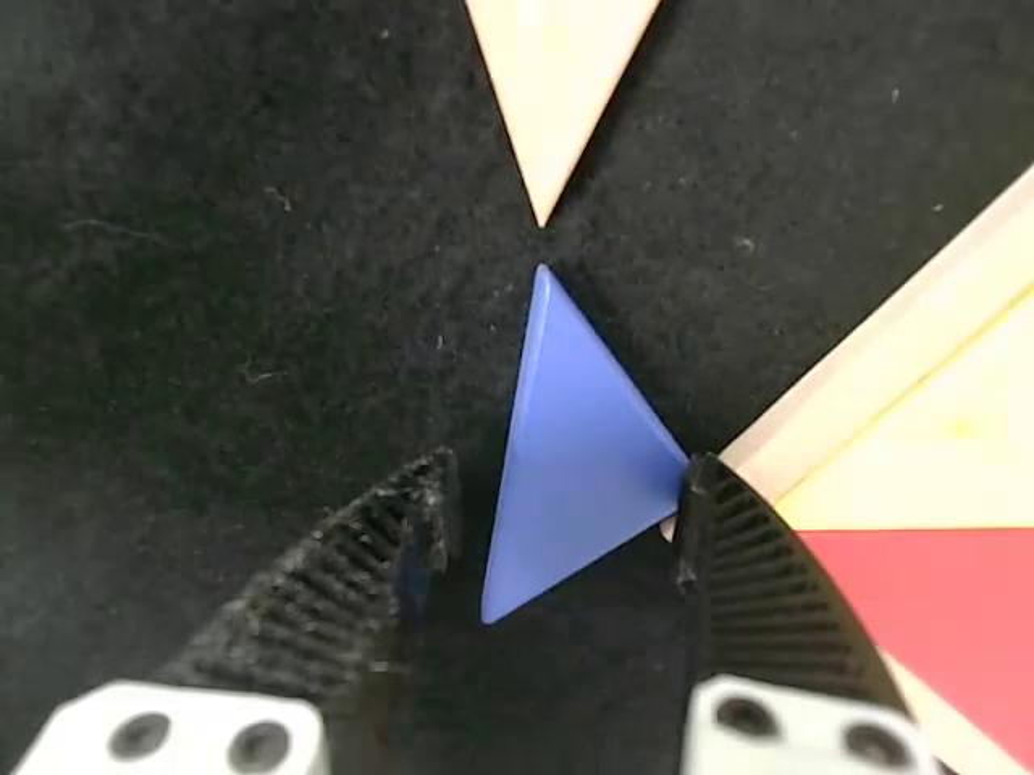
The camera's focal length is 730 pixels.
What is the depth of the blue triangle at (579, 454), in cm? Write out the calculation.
Actual size ~ 3.0 cm
Edge pixels: (508, 443), (682, 471)
Size in the image = sqrt((682 - 508)**2 + (471 - 443)**2) = 176 px
Depth = focal length * actual size / size in the image = 730 * 3.0 / 176 = 12.4 cm
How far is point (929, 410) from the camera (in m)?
0.123
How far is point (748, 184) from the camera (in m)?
0.114
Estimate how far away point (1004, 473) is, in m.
0.127
